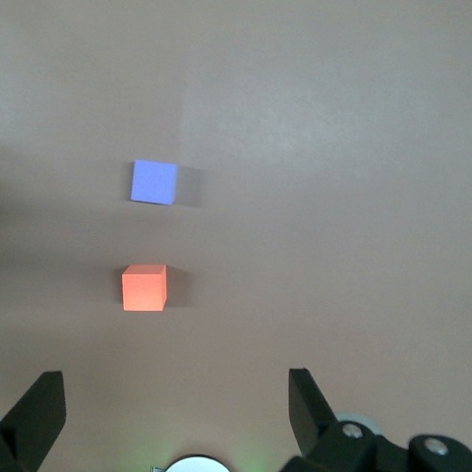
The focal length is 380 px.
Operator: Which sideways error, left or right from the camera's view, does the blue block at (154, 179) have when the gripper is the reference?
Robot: Left
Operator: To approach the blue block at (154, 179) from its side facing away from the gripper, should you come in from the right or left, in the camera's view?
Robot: Left
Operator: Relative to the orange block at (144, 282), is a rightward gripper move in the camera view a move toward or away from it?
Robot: Away from
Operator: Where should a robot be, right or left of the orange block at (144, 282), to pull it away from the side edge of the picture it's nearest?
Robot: Right
